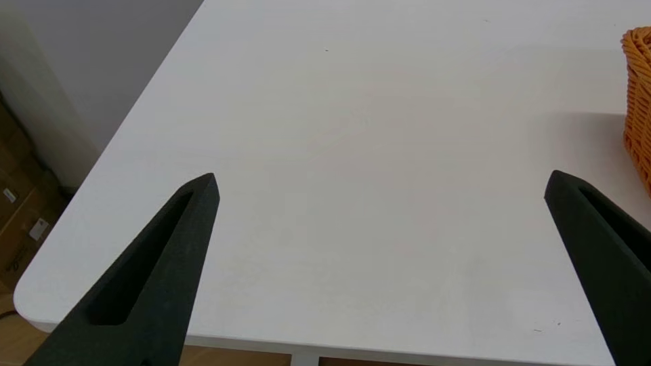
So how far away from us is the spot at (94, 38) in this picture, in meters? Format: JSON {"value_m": 0.880}
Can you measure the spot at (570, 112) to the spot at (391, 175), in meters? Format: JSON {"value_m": 0.208}
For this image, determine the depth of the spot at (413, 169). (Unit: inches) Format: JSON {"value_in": 14.7}
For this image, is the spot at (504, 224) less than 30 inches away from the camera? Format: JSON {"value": true}
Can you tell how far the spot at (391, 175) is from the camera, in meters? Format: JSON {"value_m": 0.370}
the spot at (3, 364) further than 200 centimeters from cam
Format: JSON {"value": false}
